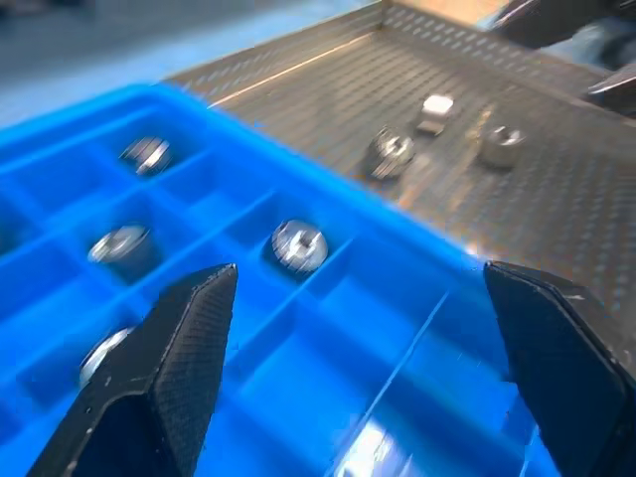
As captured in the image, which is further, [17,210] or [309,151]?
[309,151]

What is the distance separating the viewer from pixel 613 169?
1.199 feet

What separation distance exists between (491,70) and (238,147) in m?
0.41

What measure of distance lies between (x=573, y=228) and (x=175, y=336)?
32.7cm

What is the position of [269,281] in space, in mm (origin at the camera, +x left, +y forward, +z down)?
(23, 189, 19)

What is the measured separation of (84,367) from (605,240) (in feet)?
1.15

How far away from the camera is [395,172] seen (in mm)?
307

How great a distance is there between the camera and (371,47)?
19.87 inches

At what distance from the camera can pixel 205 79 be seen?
1.139ft

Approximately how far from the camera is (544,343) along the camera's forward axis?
0.245ft

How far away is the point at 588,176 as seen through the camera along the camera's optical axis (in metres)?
0.35

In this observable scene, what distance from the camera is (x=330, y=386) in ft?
0.59

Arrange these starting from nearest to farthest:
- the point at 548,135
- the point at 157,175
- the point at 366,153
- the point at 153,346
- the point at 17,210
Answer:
the point at 153,346 → the point at 17,210 → the point at 157,175 → the point at 366,153 → the point at 548,135

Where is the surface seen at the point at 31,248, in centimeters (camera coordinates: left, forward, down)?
(13.4, 17.9, 0.3)

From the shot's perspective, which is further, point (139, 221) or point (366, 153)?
point (366, 153)

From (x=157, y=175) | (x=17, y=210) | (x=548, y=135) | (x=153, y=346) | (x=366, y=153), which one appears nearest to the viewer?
(x=153, y=346)

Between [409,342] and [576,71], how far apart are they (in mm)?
441

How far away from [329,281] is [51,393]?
0.13m

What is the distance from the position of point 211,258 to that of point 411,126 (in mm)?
260

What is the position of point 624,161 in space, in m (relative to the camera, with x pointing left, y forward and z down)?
(-0.303, 0.377, -0.081)

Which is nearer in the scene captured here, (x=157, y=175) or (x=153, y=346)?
(x=153, y=346)

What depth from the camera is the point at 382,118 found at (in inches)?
15.06

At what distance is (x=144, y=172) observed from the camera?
0.789 ft
